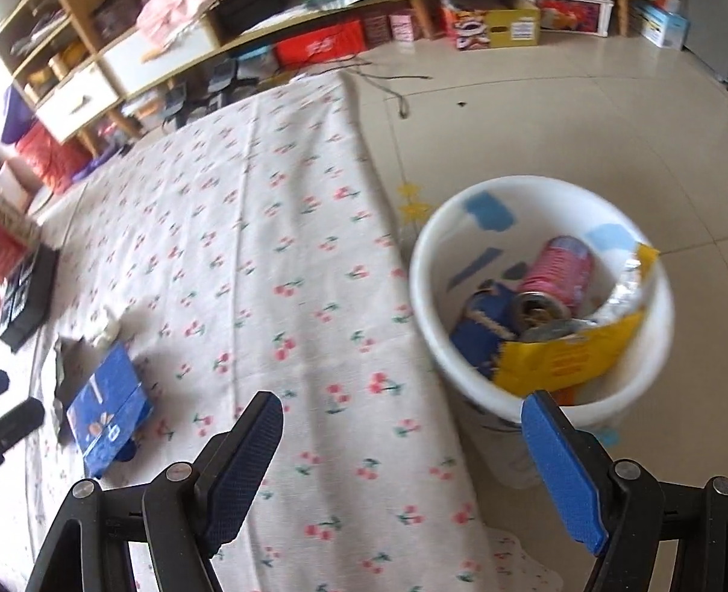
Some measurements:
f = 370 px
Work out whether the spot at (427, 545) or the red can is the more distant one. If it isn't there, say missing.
The red can is more distant.
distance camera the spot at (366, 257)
The depth is 24.7 cm.
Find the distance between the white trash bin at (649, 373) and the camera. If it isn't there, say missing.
The camera is 17.5 cm from the white trash bin at (649, 373).
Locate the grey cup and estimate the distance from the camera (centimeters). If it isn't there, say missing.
missing
